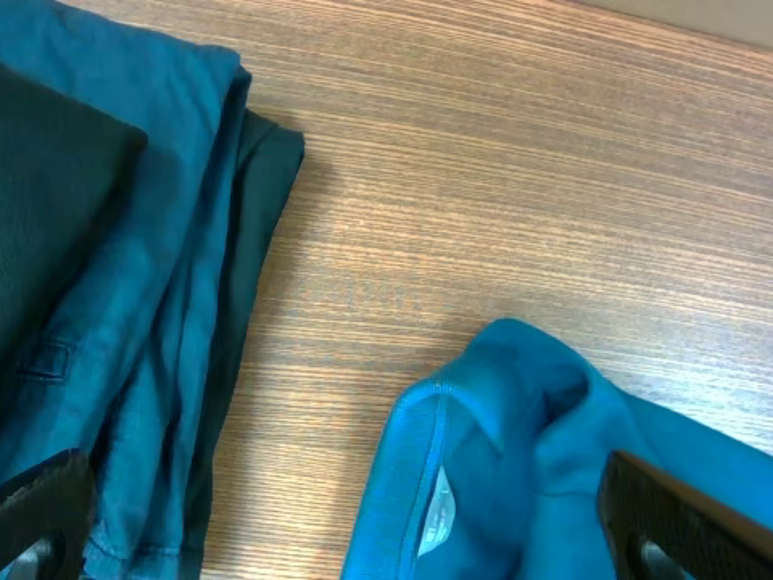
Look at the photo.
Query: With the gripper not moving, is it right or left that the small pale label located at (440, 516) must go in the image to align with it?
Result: Left
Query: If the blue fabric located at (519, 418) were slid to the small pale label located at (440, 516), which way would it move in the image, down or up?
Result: Down
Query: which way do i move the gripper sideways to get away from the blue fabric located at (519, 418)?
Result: Left
